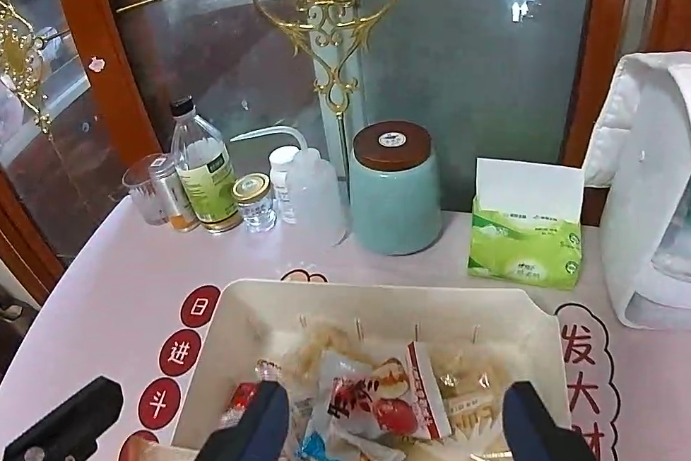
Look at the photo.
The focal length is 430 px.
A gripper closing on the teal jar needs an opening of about 9.9 centimeters.
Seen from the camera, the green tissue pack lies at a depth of 45.8 centimeters.
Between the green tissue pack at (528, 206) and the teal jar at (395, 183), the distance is 15.0 centimeters.
